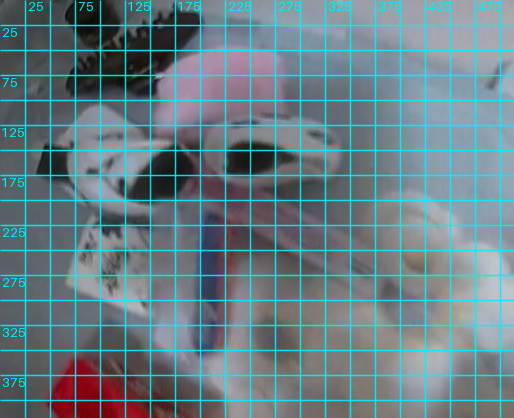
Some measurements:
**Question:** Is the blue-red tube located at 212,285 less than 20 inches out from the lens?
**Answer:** yes

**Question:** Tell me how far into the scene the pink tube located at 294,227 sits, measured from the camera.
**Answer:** about 9.6 inches

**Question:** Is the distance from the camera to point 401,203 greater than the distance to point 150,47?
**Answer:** no

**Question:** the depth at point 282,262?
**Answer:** about 9.5 inches

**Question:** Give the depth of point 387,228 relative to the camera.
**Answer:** about 9.7 inches

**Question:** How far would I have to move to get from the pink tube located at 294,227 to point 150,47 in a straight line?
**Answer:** about 6.2 inches

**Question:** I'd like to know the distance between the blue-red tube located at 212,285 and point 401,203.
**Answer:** about 4.5 inches

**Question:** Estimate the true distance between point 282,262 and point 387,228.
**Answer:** about 2.4 inches

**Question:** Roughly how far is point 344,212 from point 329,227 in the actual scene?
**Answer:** about 0.5 inches

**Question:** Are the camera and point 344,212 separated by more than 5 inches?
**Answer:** yes

